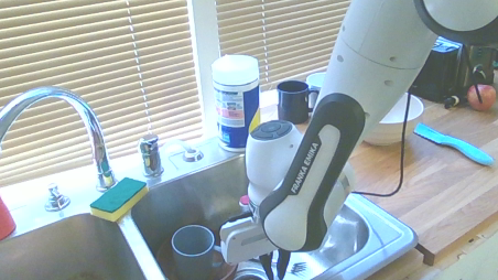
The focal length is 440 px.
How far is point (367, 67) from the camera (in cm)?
51.0
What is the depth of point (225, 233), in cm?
75.1
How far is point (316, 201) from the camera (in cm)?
56.2
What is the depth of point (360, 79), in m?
0.52
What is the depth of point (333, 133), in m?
0.53
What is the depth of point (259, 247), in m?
0.78
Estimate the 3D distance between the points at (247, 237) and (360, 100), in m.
0.37
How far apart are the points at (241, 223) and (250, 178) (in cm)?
9.7
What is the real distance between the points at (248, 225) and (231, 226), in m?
0.03
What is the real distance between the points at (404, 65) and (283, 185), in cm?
22.1
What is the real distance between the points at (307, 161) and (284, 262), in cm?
36.4
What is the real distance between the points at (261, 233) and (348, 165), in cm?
20.7
